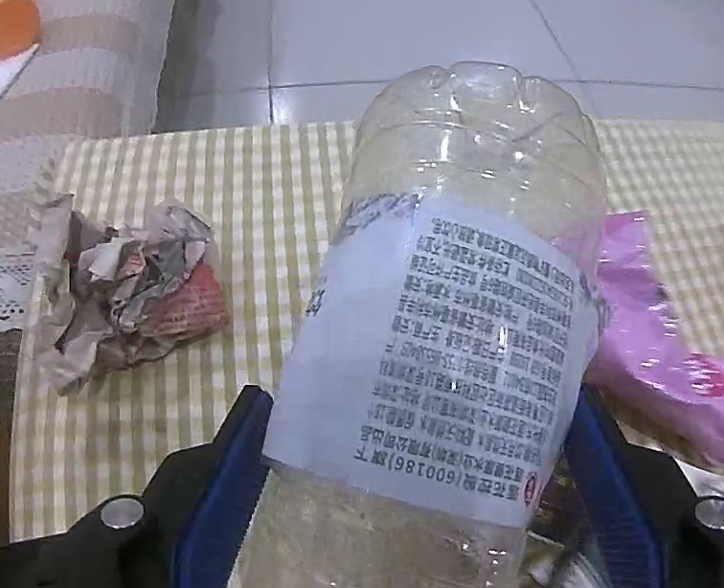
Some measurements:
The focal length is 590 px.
### Which of the two, the spot at pixel (237, 130) or the spot at pixel (175, 358), is further from the camera?
1. the spot at pixel (175, 358) 2. the spot at pixel (237, 130)
2

### Camera distance of the spot at pixel (18, 218)?
1. 19.4 cm 2. 33.8 cm
2

### Quick sanity check: the spot at pixel (185, 260) more than 41 cm out from the camera?
1. No 2. Yes
1

### Along the viewing direction, how far away is the spot at pixel (650, 225)?
1. 13.7 cm 2. 134.9 cm 3. 29.3 cm 4. 62.9 cm
3

